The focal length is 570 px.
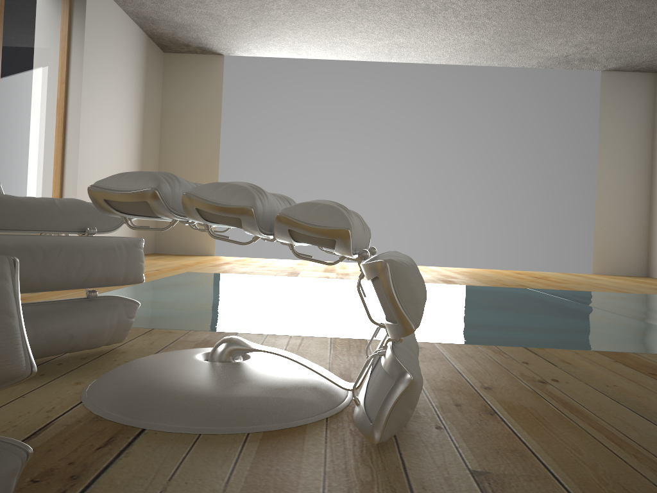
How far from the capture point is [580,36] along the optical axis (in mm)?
5746

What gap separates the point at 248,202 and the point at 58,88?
4506 millimetres

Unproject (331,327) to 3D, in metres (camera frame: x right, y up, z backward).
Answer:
(0.01, -0.35, -2.04)

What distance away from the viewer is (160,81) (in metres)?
6.87

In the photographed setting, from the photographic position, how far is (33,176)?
440cm

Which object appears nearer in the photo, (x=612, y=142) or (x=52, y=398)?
(x=52, y=398)

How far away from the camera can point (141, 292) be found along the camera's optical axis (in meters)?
2.84

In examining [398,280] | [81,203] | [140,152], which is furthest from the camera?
[140,152]

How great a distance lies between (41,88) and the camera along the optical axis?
176 inches

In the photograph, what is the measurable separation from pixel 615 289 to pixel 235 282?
305 cm

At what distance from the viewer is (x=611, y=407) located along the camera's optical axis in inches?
46.8

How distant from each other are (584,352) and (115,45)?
513cm

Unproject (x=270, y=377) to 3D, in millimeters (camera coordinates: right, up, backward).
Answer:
(-112, -285, -1095)

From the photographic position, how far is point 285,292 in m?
3.15

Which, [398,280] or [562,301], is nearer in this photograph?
[398,280]

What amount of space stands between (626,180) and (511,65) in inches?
77.0

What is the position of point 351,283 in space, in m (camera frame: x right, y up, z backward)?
(0.16, -0.37, -3.94)

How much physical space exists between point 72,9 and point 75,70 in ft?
1.69

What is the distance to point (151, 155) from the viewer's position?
6.65 meters

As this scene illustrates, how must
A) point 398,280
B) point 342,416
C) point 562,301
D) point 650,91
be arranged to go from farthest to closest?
point 650,91 → point 562,301 → point 342,416 → point 398,280

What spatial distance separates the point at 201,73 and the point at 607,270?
546cm

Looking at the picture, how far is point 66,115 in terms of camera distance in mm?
4831

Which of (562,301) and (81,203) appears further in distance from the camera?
(562,301)
